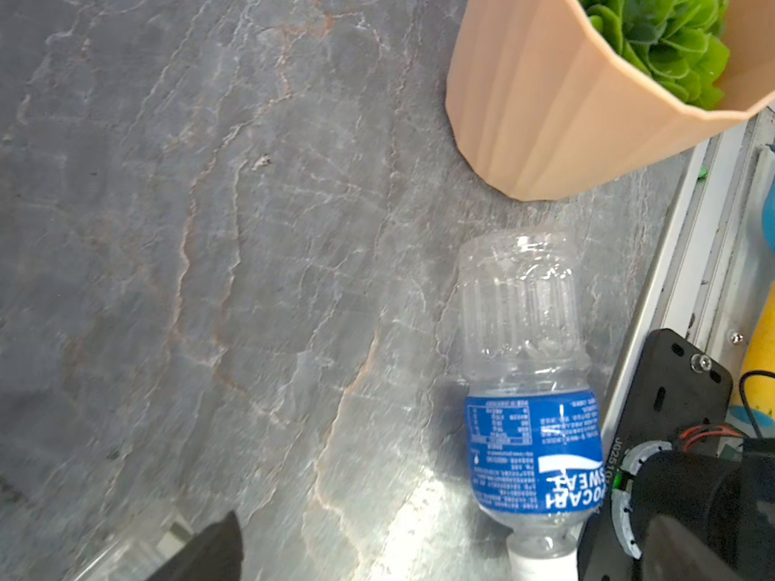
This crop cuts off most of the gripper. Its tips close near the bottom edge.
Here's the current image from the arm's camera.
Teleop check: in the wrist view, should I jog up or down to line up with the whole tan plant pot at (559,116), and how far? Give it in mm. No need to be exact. up by 73
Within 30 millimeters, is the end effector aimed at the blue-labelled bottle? Nope
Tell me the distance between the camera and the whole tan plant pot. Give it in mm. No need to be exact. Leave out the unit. 174
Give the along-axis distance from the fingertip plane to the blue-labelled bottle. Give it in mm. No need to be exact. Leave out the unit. 82
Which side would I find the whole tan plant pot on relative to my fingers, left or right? right
